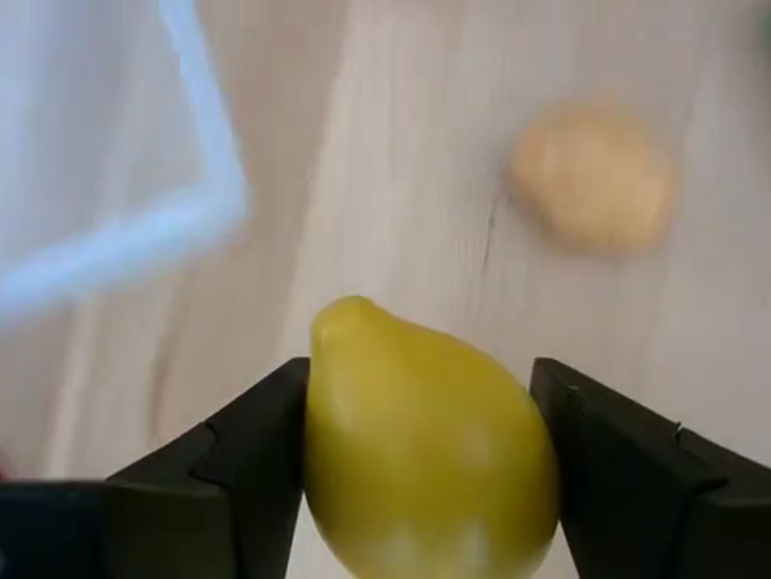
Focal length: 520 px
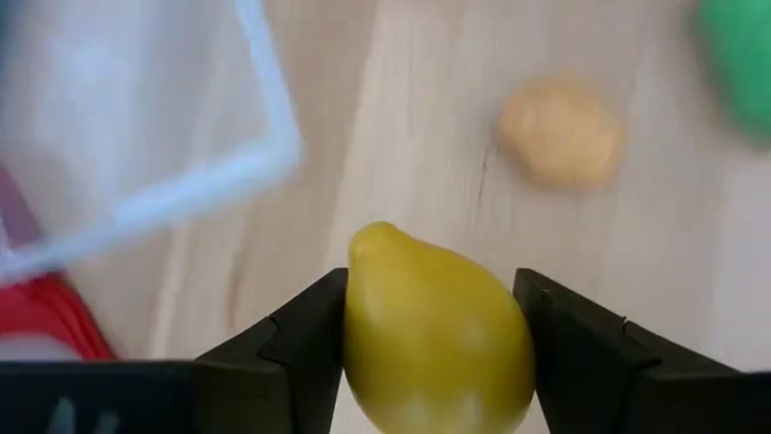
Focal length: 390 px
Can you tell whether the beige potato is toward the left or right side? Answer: Right
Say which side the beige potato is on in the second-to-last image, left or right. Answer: Right
